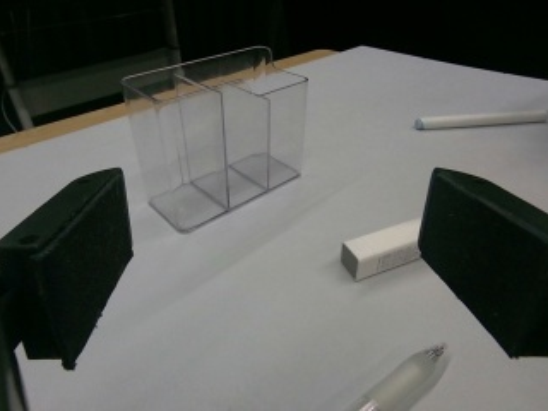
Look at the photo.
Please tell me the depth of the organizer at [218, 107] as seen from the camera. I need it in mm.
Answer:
Roughly 241 millimeters.
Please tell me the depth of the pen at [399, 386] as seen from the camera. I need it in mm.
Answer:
Roughly 178 millimeters.
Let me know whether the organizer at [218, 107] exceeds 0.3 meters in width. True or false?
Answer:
False.
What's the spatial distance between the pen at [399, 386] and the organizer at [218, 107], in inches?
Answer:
Roughly 7.4 inches.
